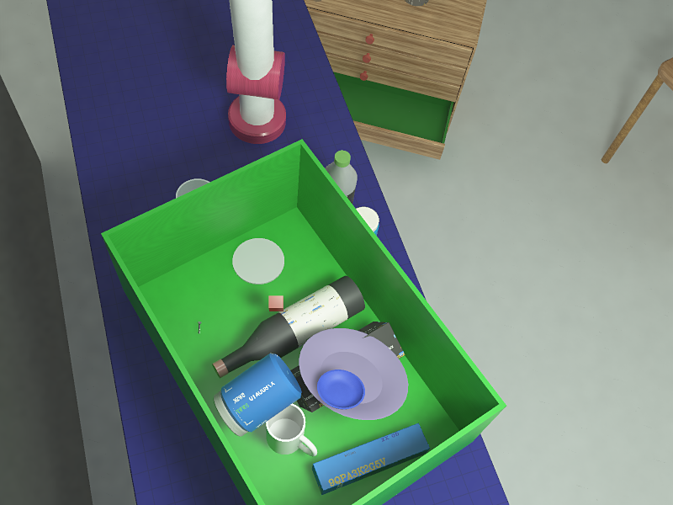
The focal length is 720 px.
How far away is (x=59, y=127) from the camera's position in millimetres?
2445

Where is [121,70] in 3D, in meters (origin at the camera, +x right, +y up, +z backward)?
(-0.499, 0.423, -1.677)

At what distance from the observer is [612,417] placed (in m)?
2.104

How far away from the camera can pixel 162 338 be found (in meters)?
1.134

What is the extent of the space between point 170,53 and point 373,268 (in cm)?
79.0

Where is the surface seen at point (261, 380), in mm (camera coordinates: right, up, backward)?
(-121, -204, -1157)

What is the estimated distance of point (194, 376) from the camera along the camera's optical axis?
1.333 m

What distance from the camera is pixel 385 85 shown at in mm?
2493

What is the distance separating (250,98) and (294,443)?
0.715 meters

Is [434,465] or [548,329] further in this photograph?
[548,329]

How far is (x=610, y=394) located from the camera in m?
2.138

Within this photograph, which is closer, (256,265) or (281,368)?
(281,368)

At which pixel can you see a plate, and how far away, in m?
[361, 363], 1.263 m

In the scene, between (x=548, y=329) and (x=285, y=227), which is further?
(x=548, y=329)

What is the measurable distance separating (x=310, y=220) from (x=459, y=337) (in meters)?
0.875

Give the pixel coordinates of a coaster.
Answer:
[258,261]

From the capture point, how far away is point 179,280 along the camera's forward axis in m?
1.425

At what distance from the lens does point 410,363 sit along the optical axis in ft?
4.519

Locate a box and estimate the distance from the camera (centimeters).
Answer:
[369, 459], 124.6 centimeters

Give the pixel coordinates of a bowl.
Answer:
[341,389]

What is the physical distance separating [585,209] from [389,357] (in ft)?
4.711
